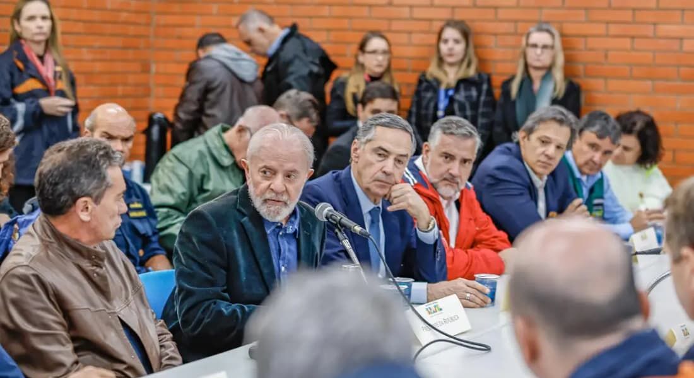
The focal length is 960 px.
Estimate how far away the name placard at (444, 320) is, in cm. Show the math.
Edges: (412, 327), (465, 311)
True size across the view ≈ 16.0 cm
Apparent size = √((465 - 412)² + (327 - 311)²) = 55 px
Depth = focal length · true size / apparent size = 960 · 16.0 / 55 = 279.3 cm
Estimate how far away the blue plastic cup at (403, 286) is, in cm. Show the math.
Edges: (408, 277), (408, 298)
True size across the view ≈ 6.4 cm
Apparent size = 298 - 277 = 21 px
Depth = focal length · true size / apparent size = 960 · 6.4 / 21 = 292.6 cm
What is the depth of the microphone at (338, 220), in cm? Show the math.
Edges: (318, 203), (367, 237)
True size across the view ≈ 16.7 cm
Apparent size = √((367 - 318)² + (237 - 203)²) = 60 px
Depth = focal length · true size / apparent size = 960 · 16.7 / 60 = 267.2 cm
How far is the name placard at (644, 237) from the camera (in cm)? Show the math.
Edges: (629, 243), (656, 236)
True size across the view ≈ 12.2 cm
Apparent size = √((656 - 629)² + (243 - 236)²) = 28 px
Depth = focal length · true size / apparent size = 960 · 12.2 / 28 = 418.3 cm
